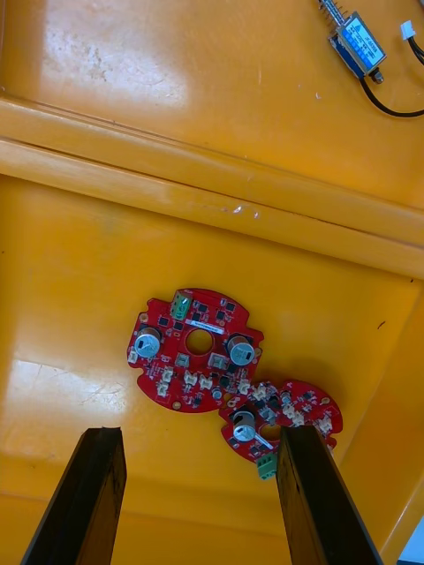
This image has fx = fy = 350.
Operator: I'm curious how wide the large round red circuit board seen at (172, 375) is. No need to be exact. Tell me briefly.
Robot: Around 9cm, I'd say.
Operator: So how far away from us is the large round red circuit board seen at (172, 375) in this picture? No need to be exact. Tell me briefly.
Robot: 25cm from the camera.
Operator: How much is the distance from the glossy yellow bin seen at (119, 157) to the large round red circuit board seen at (172, 375)? No need to be exact. Tell me briefly.
Robot: My estimate is 15cm.
